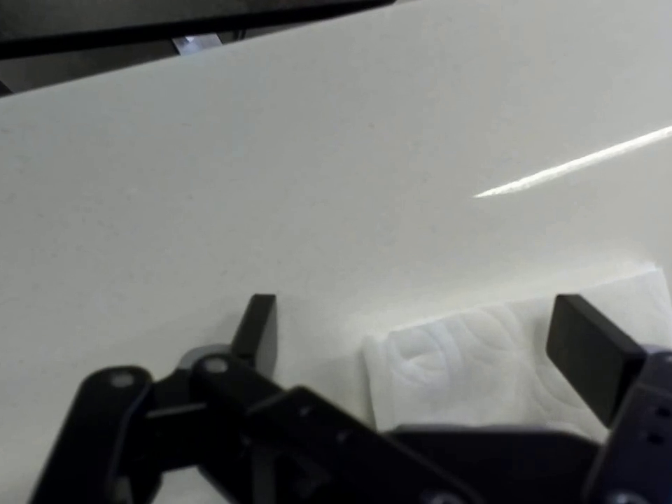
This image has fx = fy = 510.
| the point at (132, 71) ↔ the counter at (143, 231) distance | 46 millimetres. |
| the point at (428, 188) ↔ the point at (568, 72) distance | 72 millimetres. |
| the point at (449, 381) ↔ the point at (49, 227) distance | 132 millimetres. |
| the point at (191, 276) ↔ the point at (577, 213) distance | 141 millimetres. |
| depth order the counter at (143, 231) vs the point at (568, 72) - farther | The point at (568, 72). |
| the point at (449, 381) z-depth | 173 millimetres. |
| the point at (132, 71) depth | 144 millimetres. |
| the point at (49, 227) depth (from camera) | 138 millimetres. |
